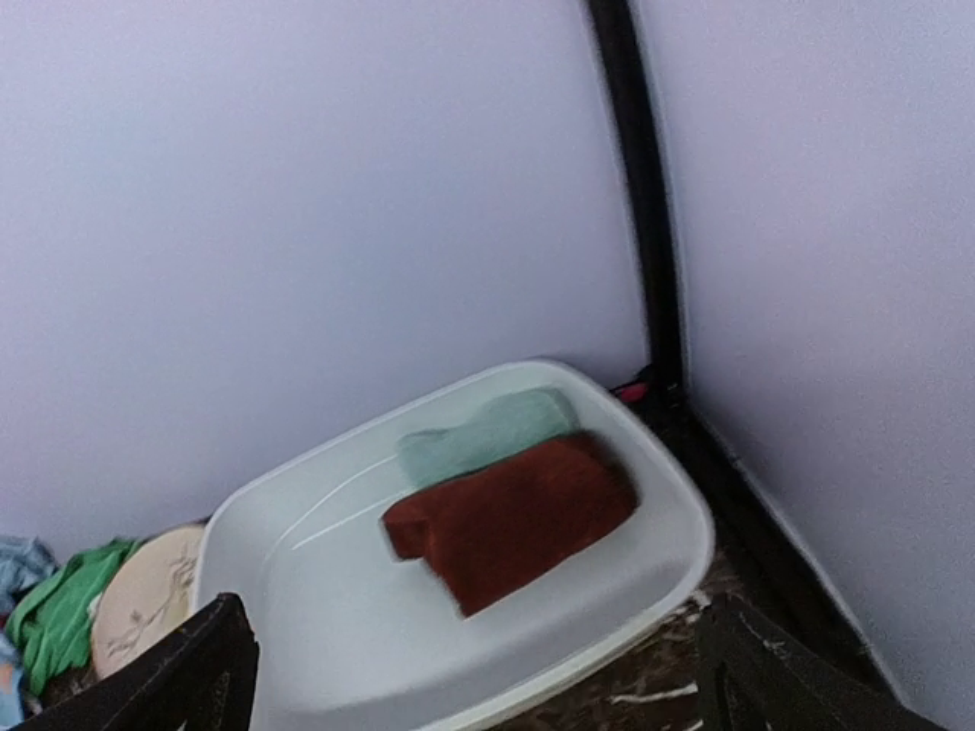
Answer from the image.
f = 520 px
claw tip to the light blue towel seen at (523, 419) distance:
13.2 in
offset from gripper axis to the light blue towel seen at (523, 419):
right by 1.5 in, down by 5.3 in
